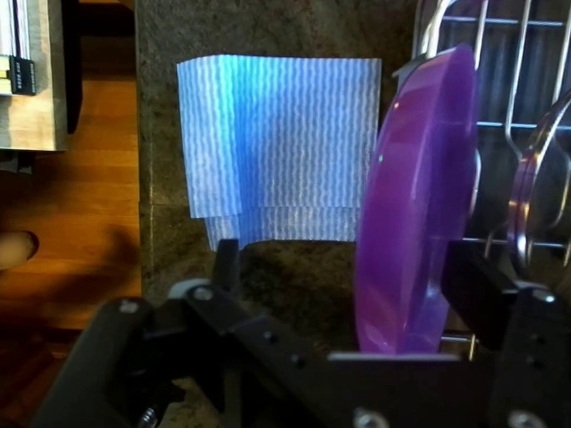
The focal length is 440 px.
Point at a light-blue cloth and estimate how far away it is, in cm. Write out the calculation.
Location: (291, 143)
Edge pixels: (278, 57), (288, 240)
Apparent span = √((288 - 278)² + (240 - 57)²) = 183 px
Real span ≈ 16.1 cm
Distance = focal length × real span / apparent span = 440 × 16.1 / 183 = 38.7 cm
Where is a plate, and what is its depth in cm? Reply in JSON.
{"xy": [404, 208], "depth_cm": 16.6}
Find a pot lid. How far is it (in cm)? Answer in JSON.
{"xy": [529, 173], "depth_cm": 25.7}
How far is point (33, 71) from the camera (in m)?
0.48
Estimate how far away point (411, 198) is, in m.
0.17
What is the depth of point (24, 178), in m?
1.38
